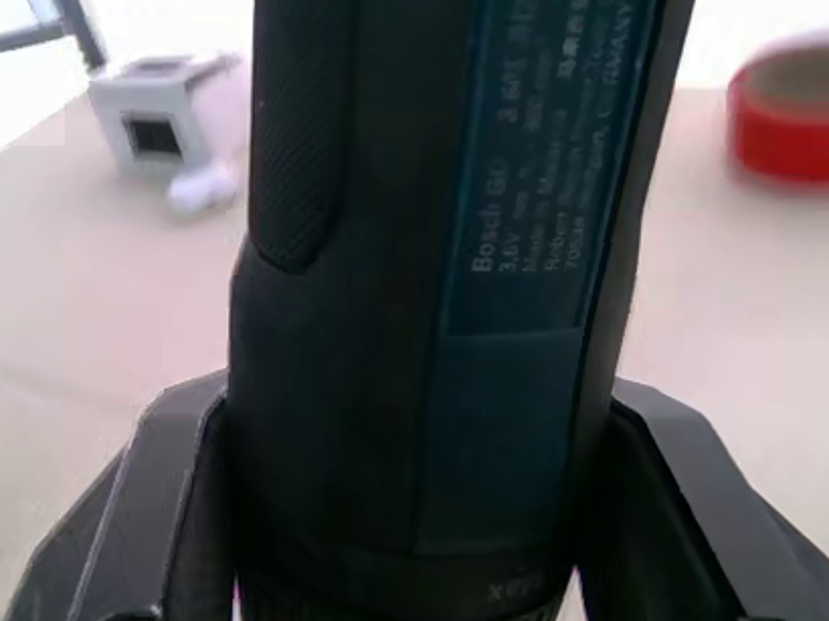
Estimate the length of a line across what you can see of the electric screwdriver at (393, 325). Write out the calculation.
Actual span: about 3.4 cm
Edge pixels: (233, 314), (618, 341)
Span in pixels = sqrt((618 - 233)^2 + (341 - 314)^2) = 386 px
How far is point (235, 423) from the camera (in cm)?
7.8
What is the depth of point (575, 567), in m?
0.08
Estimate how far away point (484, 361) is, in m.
0.06
